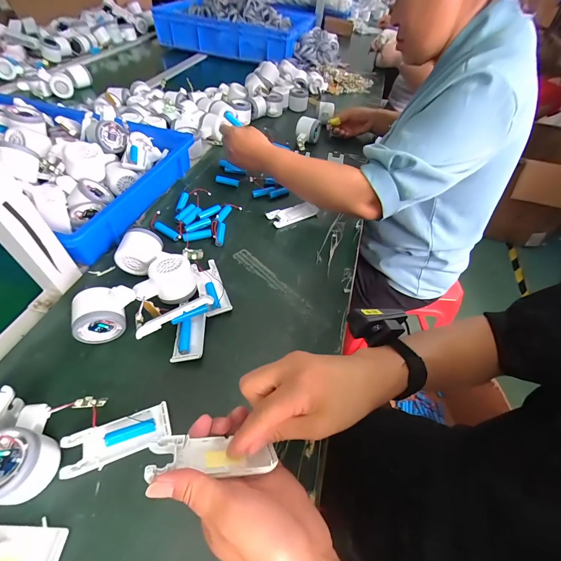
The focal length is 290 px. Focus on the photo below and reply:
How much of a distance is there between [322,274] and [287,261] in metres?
0.065

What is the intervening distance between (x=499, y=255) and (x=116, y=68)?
2.329 metres

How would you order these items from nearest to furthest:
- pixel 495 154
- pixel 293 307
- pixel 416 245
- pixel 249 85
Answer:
1. pixel 293 307
2. pixel 495 154
3. pixel 416 245
4. pixel 249 85

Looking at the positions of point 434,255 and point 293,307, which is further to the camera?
point 434,255

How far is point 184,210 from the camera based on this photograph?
55.4 centimetres

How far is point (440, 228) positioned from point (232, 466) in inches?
23.31

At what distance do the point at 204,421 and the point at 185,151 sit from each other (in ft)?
1.835

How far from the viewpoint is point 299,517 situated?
21.4 centimetres

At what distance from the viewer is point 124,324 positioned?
14.91 inches

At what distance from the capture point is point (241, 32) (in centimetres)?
125.9

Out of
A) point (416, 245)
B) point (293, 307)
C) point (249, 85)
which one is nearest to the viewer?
point (293, 307)

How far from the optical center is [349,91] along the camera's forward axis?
3.681 ft

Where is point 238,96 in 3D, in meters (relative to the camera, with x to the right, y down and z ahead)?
(-0.125, -0.549, 0.860)

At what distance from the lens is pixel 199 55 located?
1.299 m

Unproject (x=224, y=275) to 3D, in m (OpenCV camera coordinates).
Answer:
(-0.093, -0.008, 0.476)

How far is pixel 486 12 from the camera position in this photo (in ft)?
1.499

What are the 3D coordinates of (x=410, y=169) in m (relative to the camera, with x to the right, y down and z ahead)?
(0.199, -0.169, 0.441)

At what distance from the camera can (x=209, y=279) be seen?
45.2 centimetres

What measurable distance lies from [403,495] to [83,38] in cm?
183.9

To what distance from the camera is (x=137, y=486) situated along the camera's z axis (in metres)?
0.294

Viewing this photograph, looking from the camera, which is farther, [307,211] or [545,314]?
[307,211]

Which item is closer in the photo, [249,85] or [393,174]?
[393,174]

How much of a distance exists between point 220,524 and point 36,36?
1.759 meters
